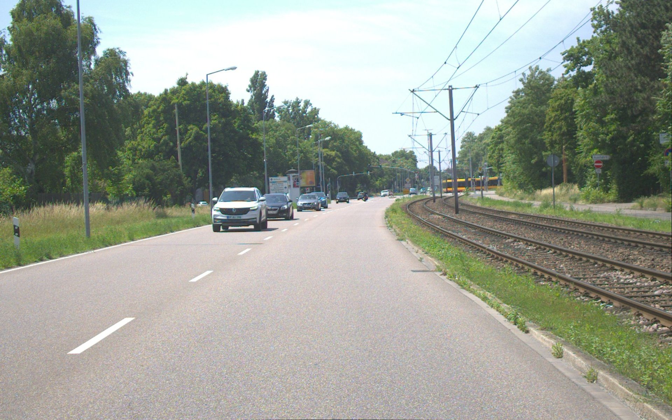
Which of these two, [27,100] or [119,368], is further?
[27,100]

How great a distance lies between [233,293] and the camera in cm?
1733

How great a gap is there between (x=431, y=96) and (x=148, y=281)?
1997 inches

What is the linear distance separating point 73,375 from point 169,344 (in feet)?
6.55

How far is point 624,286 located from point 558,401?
10.1m

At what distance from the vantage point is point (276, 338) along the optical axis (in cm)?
1210

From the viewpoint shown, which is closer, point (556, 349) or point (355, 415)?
point (355, 415)

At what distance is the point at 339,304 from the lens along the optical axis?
15573mm

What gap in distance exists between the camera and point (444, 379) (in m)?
9.50

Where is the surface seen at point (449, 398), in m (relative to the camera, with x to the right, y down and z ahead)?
(0.83, 1.38, 8.64)

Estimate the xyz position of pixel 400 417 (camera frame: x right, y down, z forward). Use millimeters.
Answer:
(444, 1405, 8031)

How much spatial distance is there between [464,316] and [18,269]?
12.8 meters

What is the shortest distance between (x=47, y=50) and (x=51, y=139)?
17.2ft

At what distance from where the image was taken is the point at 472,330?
12689 mm

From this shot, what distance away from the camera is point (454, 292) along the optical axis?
17428 millimetres

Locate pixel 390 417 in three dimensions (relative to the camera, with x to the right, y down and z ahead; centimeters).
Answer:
(38, 139, 797)

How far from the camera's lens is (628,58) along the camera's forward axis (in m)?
68.2

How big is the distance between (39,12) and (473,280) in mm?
59531

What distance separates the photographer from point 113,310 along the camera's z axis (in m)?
15.0

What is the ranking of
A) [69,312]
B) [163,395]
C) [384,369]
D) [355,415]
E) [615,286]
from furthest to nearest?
[615,286] > [69,312] > [384,369] > [163,395] > [355,415]

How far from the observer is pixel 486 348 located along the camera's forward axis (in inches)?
448

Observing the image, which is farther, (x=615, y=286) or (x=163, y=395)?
(x=615, y=286)

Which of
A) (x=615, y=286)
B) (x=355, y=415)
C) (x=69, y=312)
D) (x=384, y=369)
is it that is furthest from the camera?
(x=615, y=286)
